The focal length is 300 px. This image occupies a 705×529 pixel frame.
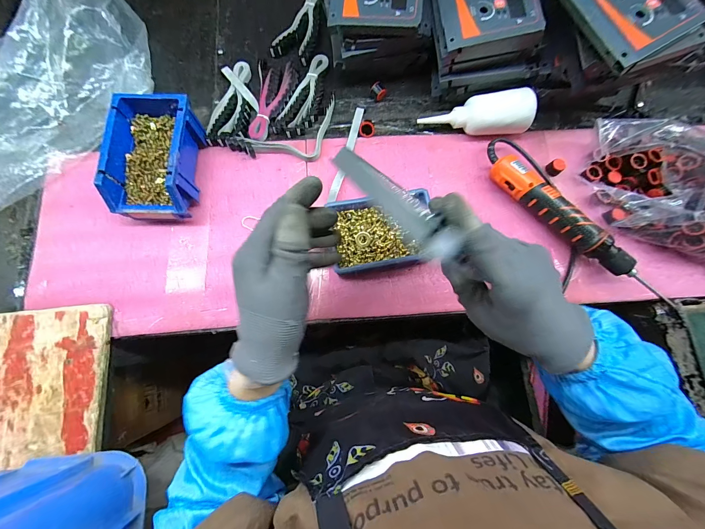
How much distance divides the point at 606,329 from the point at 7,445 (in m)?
0.666

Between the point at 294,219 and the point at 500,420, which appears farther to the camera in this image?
the point at 500,420

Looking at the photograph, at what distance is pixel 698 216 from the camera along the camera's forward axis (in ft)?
1.313

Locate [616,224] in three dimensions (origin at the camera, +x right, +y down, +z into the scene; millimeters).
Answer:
(384, -58, 438)

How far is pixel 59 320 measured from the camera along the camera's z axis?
39.5 cm

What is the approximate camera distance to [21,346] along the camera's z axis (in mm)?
388

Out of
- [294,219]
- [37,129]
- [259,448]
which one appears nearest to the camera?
[294,219]

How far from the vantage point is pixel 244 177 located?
0.461 meters

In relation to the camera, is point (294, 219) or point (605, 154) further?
point (605, 154)

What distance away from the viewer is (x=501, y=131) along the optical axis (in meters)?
0.466

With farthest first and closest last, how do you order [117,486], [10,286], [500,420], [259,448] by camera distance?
[10,286] > [117,486] > [500,420] > [259,448]

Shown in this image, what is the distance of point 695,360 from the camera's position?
16.38 inches

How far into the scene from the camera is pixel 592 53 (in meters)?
0.374

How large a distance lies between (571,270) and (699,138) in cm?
23.2

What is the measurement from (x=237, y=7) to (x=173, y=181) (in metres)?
0.384

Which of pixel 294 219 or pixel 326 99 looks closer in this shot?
pixel 294 219

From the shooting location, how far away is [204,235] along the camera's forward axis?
0.438 meters

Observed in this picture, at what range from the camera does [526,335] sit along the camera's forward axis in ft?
0.756

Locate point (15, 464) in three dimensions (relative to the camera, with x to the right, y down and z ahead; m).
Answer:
(-0.401, 0.237, 0.358)

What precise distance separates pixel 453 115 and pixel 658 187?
0.305m

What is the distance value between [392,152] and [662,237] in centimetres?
40.8

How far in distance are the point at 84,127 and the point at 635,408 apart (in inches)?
29.79

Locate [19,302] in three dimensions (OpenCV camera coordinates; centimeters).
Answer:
(-45.9, 5.3, 41.7)
